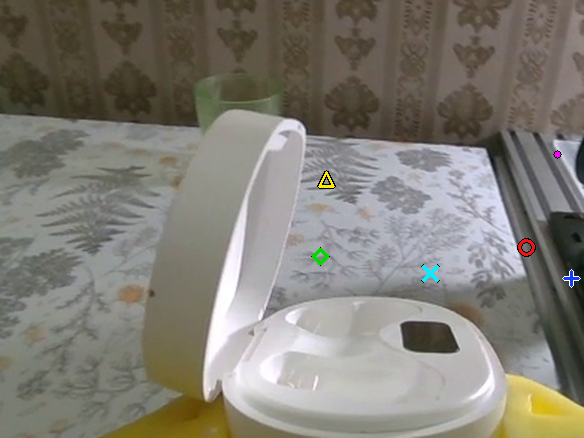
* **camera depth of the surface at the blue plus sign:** 0.442 m
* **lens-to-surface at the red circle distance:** 0.486 m
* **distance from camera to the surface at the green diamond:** 0.478 m
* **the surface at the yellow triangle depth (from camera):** 0.590 m
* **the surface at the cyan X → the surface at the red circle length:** 0.100 m
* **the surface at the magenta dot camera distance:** 0.640 m
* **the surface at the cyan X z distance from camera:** 0.453 m
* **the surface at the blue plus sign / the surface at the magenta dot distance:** 0.247 m
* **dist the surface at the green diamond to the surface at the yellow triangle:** 0.132 m
